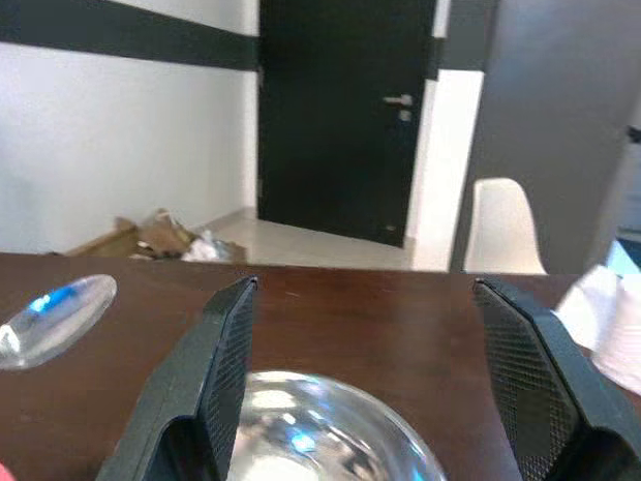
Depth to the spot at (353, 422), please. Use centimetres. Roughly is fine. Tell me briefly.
The distance from the camera to the spot at (353, 422) is 27 centimetres.
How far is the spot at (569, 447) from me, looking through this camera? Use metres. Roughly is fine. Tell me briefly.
The estimated depth of the spot at (569, 447) from the camera is 0.07 metres.
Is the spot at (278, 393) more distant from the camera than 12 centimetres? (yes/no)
Yes.
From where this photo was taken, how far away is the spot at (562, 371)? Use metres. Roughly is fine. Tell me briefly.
From the lens, the spot at (562, 371) is about 0.07 metres away.
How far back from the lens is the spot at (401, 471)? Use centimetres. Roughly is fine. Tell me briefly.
The spot at (401, 471) appears at a camera distance of 24 centimetres.
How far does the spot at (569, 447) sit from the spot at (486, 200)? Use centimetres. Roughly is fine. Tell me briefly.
The Euclidean distance from the spot at (486, 200) to the spot at (569, 447) measures 116 centimetres.
